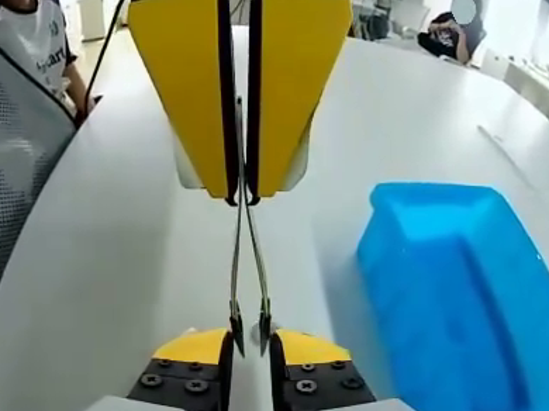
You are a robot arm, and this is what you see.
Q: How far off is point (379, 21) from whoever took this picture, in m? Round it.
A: 2.03 meters
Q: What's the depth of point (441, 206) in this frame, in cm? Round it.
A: 18 centimeters
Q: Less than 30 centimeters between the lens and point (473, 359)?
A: Yes
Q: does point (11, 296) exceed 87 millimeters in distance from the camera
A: Yes
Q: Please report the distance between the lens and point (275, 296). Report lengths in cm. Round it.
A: 17 centimeters
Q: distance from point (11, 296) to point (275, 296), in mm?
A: 172 millimeters
